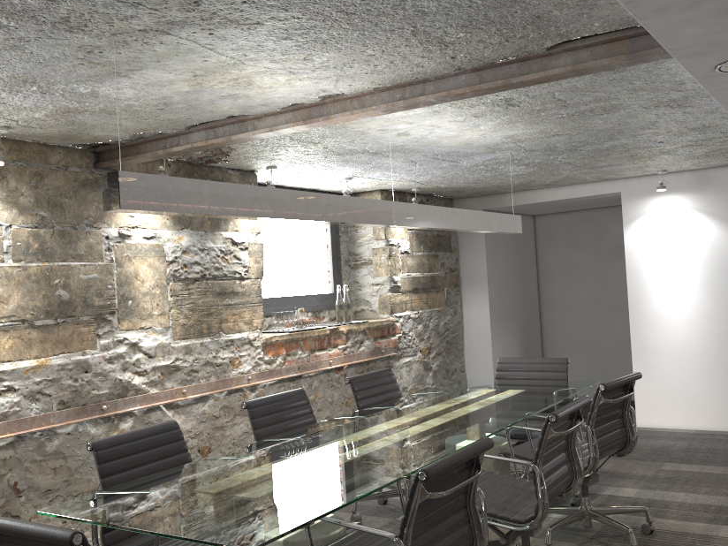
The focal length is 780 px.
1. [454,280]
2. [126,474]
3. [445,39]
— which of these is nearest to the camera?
[445,39]

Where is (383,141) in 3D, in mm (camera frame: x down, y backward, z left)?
(-725, -4325, -110)

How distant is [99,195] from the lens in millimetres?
4059

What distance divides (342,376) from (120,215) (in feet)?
7.47

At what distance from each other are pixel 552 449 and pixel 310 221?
4.45 feet

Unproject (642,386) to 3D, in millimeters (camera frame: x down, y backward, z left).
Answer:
(972, -6751, -2388)

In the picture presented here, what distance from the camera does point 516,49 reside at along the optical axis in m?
2.71

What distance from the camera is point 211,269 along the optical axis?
15.5 ft

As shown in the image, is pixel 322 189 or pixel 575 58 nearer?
pixel 575 58

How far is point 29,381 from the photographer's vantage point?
3.65 m

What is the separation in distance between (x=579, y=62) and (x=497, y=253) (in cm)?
508

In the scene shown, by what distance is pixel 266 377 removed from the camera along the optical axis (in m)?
5.05

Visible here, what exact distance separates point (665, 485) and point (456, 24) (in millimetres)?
3648

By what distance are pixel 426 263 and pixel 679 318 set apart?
2.18 meters

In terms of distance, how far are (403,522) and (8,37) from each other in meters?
1.81

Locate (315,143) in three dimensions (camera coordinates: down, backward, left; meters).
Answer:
(-0.71, -4.27, 0.26)

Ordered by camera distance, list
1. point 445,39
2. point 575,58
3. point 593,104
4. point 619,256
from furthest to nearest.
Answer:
point 619,256 → point 593,104 → point 575,58 → point 445,39

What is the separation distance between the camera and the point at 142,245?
169 inches

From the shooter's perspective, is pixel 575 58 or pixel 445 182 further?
pixel 445 182

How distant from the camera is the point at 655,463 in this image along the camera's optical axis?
5.50m

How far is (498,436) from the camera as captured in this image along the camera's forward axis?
4.31 m

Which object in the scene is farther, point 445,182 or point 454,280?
point 454,280

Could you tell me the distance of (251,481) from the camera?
2.73 m
